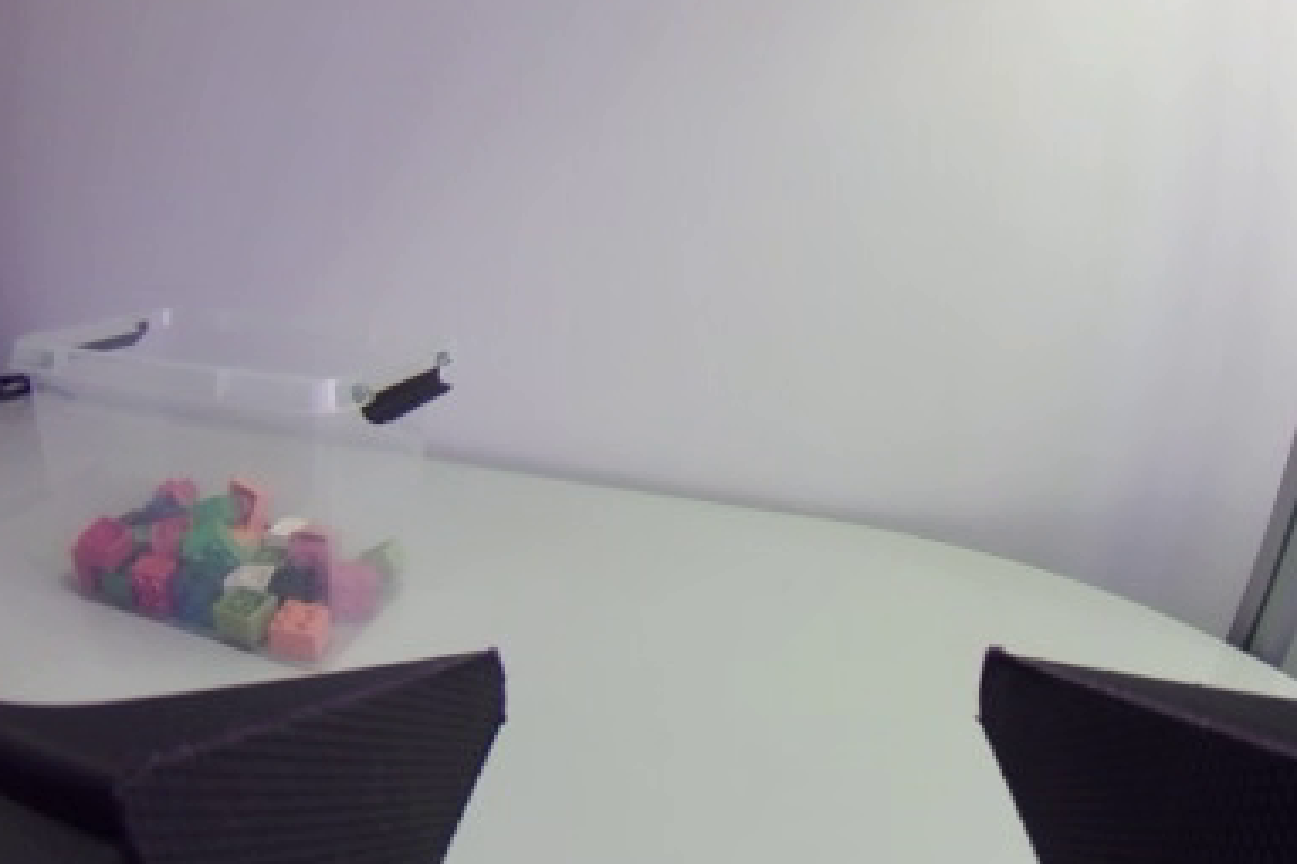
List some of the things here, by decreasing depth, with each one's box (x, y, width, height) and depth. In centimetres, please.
colorful small cube: [328, 562, 55, 61], 41.2 cm
colorful small cube: [268, 600, 64, 61], 37.9 cm
colorful small cube: [213, 590, 65, 57], 37.7 cm
colorful small cube: [173, 562, 51, 65], 37.1 cm
colorful small cube: [129, 552, 50, 65], 36.9 cm
colorful small cube: [268, 556, 60, 47], 36.7 cm
colorful small cube: [227, 478, 41, 57], 34.7 cm
clear plastic storage box: [14, 312, 433, 352], 34.4 cm

